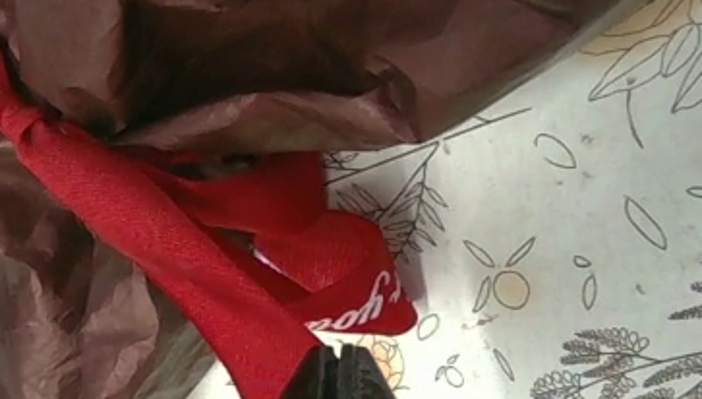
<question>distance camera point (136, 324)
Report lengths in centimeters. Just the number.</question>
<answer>20.0</answer>
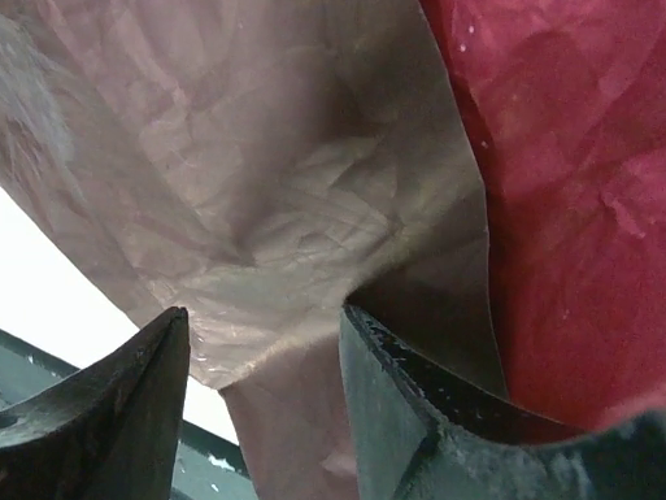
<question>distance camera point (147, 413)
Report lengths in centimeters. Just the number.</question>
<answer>9.4</answer>
